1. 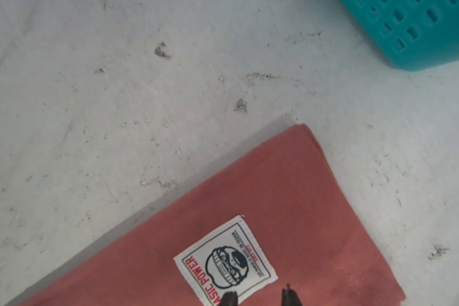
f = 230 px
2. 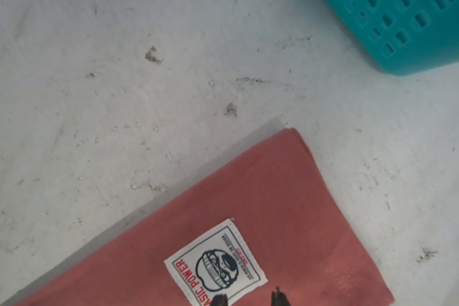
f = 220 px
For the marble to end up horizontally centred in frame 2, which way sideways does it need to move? right
